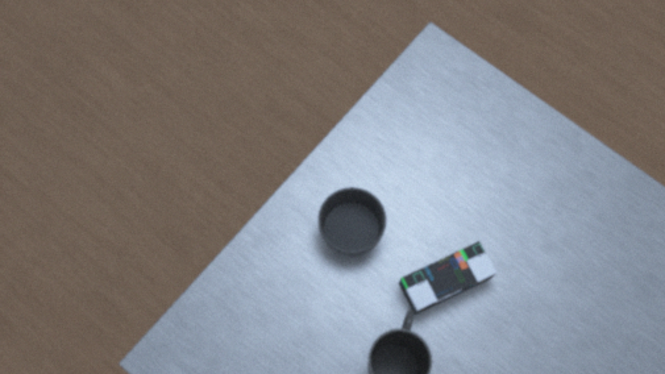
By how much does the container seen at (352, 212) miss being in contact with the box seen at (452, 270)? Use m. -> 0.061
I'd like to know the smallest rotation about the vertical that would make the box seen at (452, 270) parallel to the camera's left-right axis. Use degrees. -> 25
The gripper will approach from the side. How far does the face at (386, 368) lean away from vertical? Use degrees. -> 90
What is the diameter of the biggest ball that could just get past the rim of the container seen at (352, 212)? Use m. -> 0.095
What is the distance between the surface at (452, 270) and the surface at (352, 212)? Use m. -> 0.182
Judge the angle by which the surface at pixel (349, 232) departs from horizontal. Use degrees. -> 0
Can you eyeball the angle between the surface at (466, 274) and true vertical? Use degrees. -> 90
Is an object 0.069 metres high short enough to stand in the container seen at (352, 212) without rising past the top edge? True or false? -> false
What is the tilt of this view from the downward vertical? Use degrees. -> 21
